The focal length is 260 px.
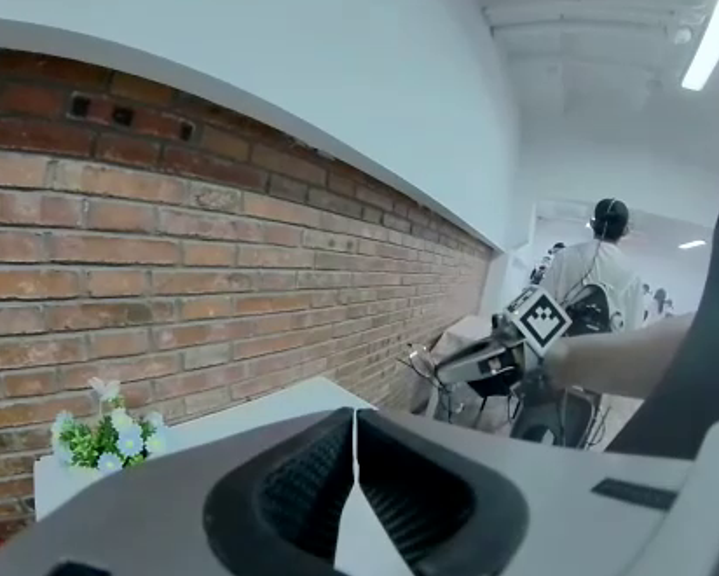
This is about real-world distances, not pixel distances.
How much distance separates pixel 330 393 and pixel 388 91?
890 mm

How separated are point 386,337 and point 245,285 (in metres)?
0.77

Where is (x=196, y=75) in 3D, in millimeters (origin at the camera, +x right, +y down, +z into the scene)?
(-239, -318, 287)

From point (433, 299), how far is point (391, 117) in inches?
44.74

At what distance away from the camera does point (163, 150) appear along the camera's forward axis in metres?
0.38

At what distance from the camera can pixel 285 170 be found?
0.59 m

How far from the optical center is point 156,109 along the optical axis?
1.116ft

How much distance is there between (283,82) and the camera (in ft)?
1.27

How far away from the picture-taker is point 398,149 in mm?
704

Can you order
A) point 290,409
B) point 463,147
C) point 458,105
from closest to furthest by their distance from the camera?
point 290,409 < point 458,105 < point 463,147

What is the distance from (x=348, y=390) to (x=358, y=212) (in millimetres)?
701

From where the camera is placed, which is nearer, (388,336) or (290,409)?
(290,409)

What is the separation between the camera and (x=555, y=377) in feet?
1.02

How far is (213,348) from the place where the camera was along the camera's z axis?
1.806 feet

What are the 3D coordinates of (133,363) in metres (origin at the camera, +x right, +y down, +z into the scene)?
(-0.442, 0.152, 0.409)

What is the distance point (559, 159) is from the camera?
7.674 feet

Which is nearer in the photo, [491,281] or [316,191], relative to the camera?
[316,191]

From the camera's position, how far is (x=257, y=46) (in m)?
0.33

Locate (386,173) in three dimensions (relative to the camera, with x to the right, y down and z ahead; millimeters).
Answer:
(80, -331, 728)

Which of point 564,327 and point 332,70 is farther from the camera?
point 332,70

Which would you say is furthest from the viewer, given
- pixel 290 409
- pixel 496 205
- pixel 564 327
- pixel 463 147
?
pixel 496 205

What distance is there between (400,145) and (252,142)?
41.7 centimetres

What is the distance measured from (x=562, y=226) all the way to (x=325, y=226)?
6.17 m
